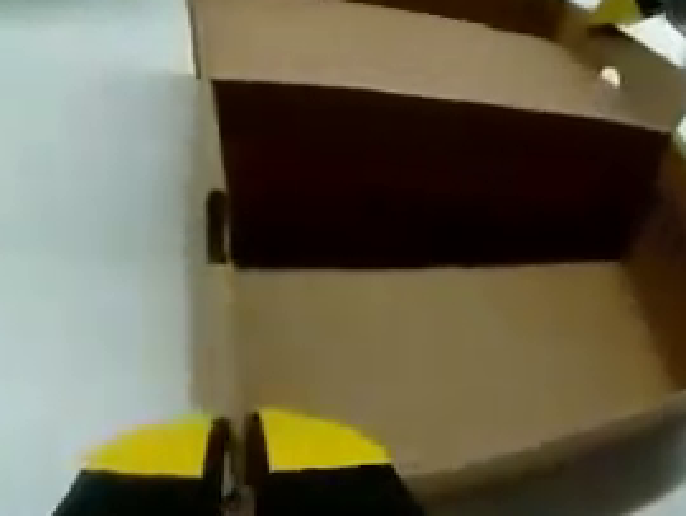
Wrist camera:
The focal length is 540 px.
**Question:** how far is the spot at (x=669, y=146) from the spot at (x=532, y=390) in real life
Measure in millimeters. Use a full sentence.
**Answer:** As the crow flies, the spot at (x=532, y=390) to the spot at (x=669, y=146) is 178 millimeters.

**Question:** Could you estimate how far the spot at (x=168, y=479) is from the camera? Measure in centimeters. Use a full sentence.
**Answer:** The camera sees the spot at (x=168, y=479) at a depth of 8 centimeters.

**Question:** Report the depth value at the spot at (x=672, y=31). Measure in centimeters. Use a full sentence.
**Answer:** The depth of the spot at (x=672, y=31) is 91 centimeters.

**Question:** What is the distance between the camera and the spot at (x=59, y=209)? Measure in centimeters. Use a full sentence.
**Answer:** The estimated depth of the spot at (x=59, y=209) from the camera is 24 centimeters.

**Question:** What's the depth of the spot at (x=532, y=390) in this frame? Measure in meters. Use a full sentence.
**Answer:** Measured from the camera, the spot at (x=532, y=390) is 0.24 meters away.

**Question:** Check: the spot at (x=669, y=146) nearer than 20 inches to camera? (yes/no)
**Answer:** yes

